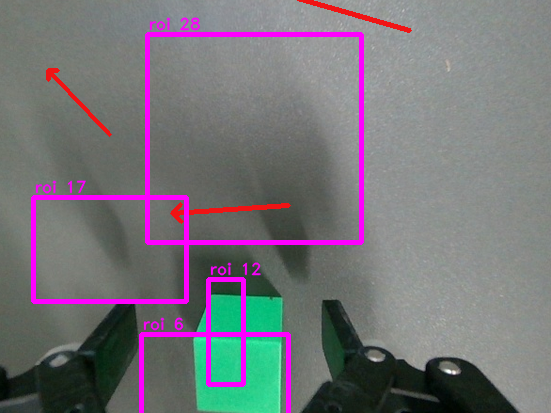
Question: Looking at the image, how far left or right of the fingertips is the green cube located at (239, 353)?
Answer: 0.005 m right

